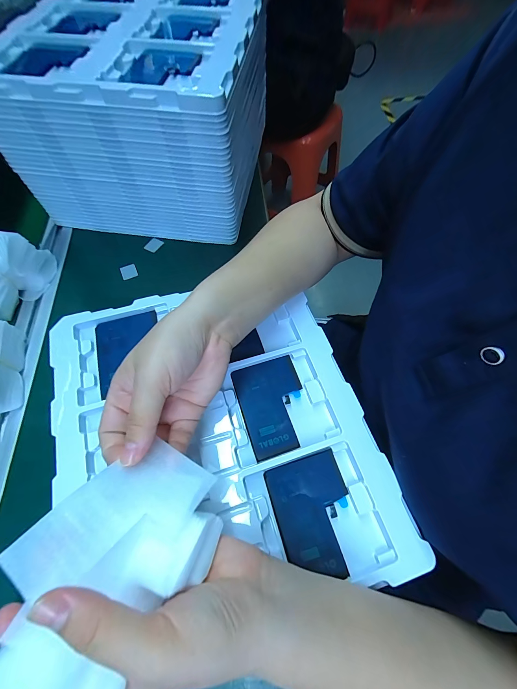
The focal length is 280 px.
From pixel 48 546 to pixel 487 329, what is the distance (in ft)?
0.904

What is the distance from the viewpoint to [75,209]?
0.405 metres

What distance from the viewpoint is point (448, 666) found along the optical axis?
0.182m

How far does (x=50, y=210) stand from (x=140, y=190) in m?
0.159

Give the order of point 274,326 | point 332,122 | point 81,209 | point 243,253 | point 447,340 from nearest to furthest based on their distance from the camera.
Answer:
point 447,340 → point 243,253 → point 274,326 → point 81,209 → point 332,122

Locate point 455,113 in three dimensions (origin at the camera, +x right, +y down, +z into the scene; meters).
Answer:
(0.126, -0.149, 0.183)

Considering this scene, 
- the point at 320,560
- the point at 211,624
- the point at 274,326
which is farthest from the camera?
the point at 274,326

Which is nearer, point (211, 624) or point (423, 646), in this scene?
point (211, 624)

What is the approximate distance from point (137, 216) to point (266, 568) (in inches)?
16.86

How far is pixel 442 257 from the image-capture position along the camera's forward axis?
20.2 cm

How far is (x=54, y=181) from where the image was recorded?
1.206 ft

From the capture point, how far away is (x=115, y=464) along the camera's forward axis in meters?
0.185

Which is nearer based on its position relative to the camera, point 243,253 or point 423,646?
point 423,646

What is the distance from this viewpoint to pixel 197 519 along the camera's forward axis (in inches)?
6.74

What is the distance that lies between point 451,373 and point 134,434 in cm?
21.7

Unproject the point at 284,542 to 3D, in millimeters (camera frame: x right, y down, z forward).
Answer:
(21, 160, 231)

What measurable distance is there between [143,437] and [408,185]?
0.268 meters

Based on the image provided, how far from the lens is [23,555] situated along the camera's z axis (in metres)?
0.144

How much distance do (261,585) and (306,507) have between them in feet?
0.278

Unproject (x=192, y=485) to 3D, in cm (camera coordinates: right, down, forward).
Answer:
(-4.2, 9.0, 18.1)

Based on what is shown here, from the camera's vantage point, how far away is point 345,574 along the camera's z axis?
0.730 feet

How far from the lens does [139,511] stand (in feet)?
0.554

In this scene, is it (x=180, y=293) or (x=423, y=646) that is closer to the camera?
(x=423, y=646)
